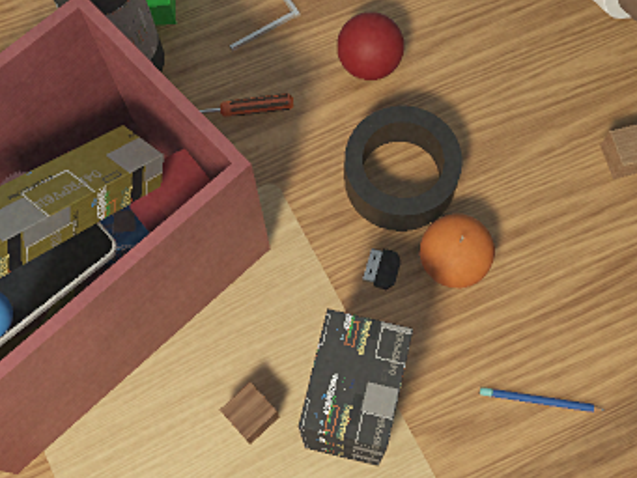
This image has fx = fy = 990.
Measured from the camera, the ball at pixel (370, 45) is 93 centimetres away.
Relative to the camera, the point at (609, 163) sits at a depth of 95 centimetres.
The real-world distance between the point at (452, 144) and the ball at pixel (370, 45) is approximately 12 centimetres.
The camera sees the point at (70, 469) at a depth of 88 centimetres.
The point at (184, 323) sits 91 centimetres from the camera.
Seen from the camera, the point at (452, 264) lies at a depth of 87 centimetres.
